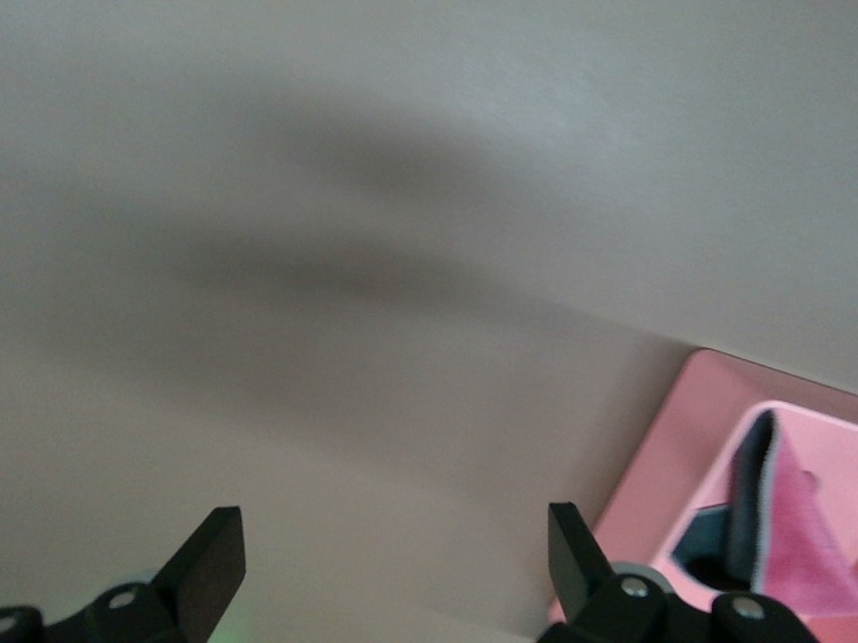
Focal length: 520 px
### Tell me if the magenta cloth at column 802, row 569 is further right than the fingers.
yes

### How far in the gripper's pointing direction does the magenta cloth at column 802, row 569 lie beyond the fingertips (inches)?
8

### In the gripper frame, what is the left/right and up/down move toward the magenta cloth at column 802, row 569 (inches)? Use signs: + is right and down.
[11, 6]

